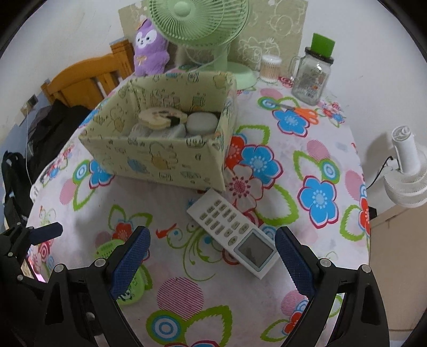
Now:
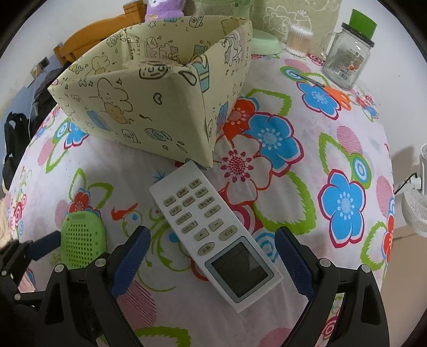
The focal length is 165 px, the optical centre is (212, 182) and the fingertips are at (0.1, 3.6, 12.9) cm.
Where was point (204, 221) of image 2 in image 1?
[228, 224]
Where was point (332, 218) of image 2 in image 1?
[310, 209]
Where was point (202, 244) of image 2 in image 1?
[229, 238]
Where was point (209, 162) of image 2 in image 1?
[223, 188]
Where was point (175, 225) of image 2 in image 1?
[210, 230]
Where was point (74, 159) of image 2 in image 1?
[106, 197]
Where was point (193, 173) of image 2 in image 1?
[214, 196]
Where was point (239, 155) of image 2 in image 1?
[239, 179]
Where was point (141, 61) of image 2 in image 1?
[152, 112]
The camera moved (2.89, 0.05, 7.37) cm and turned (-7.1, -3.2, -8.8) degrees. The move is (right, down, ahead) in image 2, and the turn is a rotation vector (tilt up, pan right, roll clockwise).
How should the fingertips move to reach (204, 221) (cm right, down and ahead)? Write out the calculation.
In image 1: (228, 224)
Lens distortion: small
Without the rotation = (228, 224) rotated by (7.1, 3.2, 8.8) degrees = (232, 206)
Shift in x = 232 - 204 = 28 px
Pixels from centre = 232 - 212 = 20 px
Depth = (focal length * move right - pixels from centre * move ahead) / shift = (165 * 2.89 - 20 * 7.37) / 28 = (476.85 - 147.4) / 28 = 329.45 / 28 = 11.8 cm
Right of the camera = (x - centre x) * depth / focal length = (204 - 212) * 11.8 / 165 = -0.6 cm
Down from the camera = (y - centre y) * depth / focal length = (221 - 182) * 11.8 / 165 = 2.8 cm
Offset = (right, down, depth) - fingertips = (-0.6, 2.8, 11.8) - (0.1, 3.6, 12.9) = (-0.7, -0.8, -1.1) cm
Between the fingers? maybe
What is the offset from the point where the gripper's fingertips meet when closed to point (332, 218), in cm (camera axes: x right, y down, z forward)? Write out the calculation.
In image 1: (310, 209)
Lens distortion: too large to triangulate
Estimated depth: about 13.0 cm
Right of the camera: about 12.0 cm
Down from the camera: about 3.6 cm
Offset = (right, down, depth) - fingertips = (12.0, 3.6, 13.0) - (0.1, 3.6, 12.9) = (11.9, 0.0, 0.1) cm
Between the fingers? no
